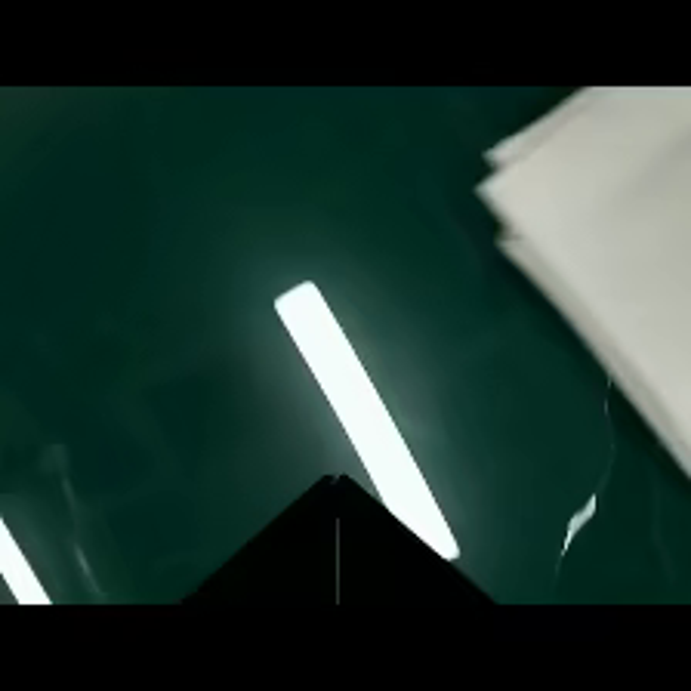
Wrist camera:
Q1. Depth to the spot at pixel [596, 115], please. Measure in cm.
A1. Roughly 25.7 cm.

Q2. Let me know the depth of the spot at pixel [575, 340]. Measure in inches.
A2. I'd say 11.1 in.

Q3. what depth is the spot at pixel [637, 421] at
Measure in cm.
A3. It's roughly 28.5 cm from the lens.

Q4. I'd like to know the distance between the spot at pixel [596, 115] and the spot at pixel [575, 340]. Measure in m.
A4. Approximately 0.084 m.

